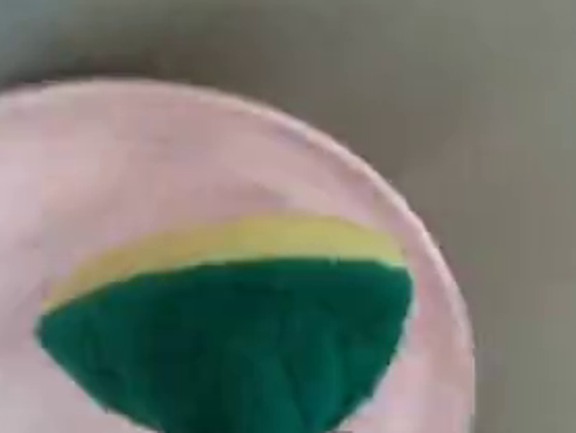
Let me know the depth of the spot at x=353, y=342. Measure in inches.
5.4 inches.
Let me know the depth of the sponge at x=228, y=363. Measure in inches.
5.2 inches.
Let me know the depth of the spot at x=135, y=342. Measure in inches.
5.4 inches.
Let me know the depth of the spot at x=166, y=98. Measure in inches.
7.3 inches.
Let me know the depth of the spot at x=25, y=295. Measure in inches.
8.4 inches.
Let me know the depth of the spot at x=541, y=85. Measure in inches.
9.0 inches.
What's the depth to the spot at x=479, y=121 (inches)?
9.0 inches.
